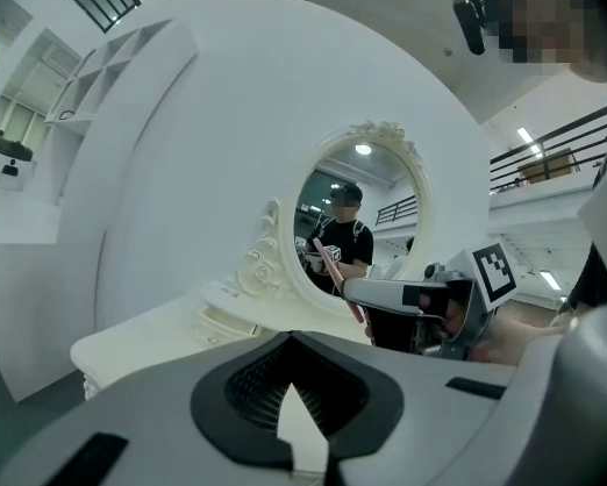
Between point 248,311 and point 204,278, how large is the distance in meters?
0.240

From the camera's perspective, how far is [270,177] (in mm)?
572

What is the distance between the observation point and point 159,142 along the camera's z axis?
56.4 cm

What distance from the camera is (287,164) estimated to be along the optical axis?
57.2 cm

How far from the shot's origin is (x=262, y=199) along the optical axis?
0.569m

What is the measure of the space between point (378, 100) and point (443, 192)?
0.446 m

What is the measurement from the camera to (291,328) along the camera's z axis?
44.4cm

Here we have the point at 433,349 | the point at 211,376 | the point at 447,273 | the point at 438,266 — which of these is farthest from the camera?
the point at 438,266

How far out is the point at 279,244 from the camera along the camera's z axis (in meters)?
0.544

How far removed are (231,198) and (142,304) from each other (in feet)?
1.941

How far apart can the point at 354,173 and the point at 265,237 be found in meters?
0.387

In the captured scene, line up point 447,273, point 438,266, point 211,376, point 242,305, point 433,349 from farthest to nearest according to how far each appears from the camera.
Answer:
1. point 242,305
2. point 438,266
3. point 447,273
4. point 433,349
5. point 211,376

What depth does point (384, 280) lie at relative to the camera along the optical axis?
0.168 meters

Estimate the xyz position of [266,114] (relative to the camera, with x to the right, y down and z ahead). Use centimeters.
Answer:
(-13.2, -50.1, 58.8)

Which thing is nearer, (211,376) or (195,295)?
(211,376)

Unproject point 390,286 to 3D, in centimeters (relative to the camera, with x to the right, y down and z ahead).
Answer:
(8.5, 4.2, 16.2)

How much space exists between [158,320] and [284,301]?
0.370 meters

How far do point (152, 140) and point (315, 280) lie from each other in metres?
0.925

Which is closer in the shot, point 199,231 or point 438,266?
point 438,266

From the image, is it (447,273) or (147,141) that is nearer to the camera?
(447,273)

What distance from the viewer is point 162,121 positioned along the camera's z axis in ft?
1.858

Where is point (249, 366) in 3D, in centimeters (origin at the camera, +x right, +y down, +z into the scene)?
(-2.1, 5.2, 6.1)

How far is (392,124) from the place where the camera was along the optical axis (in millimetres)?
551
